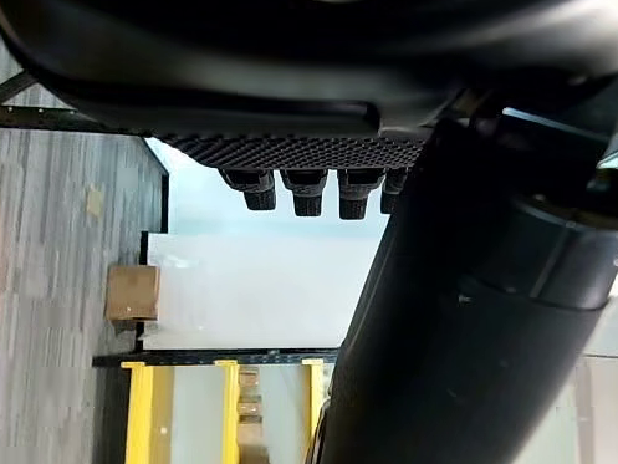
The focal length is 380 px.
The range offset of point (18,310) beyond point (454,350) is 110.0 cm.
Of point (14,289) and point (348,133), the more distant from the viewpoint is point (14,289).
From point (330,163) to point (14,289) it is 138.4 cm.
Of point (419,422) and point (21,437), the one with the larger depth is point (21,437).
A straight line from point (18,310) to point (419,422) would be 141.6 cm long.
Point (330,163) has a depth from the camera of 8.9 cm.
